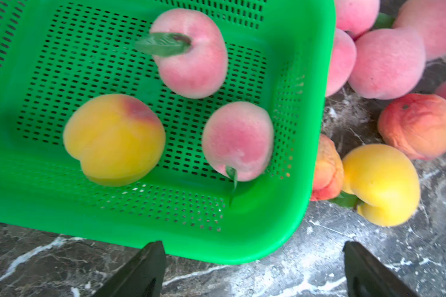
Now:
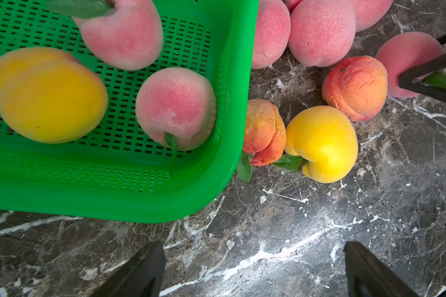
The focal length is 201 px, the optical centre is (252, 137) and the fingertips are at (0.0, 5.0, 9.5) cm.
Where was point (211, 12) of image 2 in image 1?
[270, 39]
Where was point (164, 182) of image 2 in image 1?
[224, 215]
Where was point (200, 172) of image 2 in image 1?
[261, 210]
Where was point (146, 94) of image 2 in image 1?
[217, 131]
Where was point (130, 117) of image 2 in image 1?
[189, 141]
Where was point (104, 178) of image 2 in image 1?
[168, 208]
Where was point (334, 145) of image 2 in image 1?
[398, 192]
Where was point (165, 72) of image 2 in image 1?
[234, 109]
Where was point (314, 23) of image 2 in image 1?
[381, 60]
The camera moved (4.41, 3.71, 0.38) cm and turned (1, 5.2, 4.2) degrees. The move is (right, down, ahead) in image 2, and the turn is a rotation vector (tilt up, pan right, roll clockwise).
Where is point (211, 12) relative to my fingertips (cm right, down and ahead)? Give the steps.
Match in image 1: (270, 39)
Lens distortion: small
Corrected for the turn = (270, 39) rotated by (-1, -5.2, -4.2) degrees = (245, 43)
Parallax in x = 245 - 211 = 34 px
Pixels from centre = 245 - 252 = -7 px
Depth = (focal length * move right - pixels from centre * move ahead) / parallax = (201 * 4.41 - (-7) * 0.38) / 34 = (886.41 - (-2.66)) / 34 = 889.07 / 34 = 26.1 cm
Right of the camera ~ -5.4 cm
Down from the camera ~ -15.3 cm
From the fingertips = (right, down, depth) - fingertips = (-5.4, -15.3, 26.1) - (0.0, 5.0, 9.5) = (-5.4, -20.3, 16.6) cm
Between the fingers? no
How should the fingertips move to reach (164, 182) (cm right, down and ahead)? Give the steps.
Match in image 1: (224, 215)
Lens distortion: small
Corrected for the turn = (224, 215) rotated by (-1, -5.2, -4.2) degrees = (211, 223)
Parallax in x = 211 - 164 = 47 px
Pixels from centre = 211 - 252 = -41 px
Depth = (focal length * move right - pixels from centre * move ahead) / parallax = (201 * 4.41 - (-41) * 0.38) / 47 = (886.41 - (-15.58)) / 47 = 901.99 / 47 = 19.2 cm
Right of the camera ~ -8.4 cm
Down from the camera ~ 4.0 cm
From the fingertips = (right, down, depth) - fingertips = (-8.4, 4.0, 19.2) - (0.0, 5.0, 9.5) = (-8.4, -1.0, 9.7) cm
Between the fingers? no
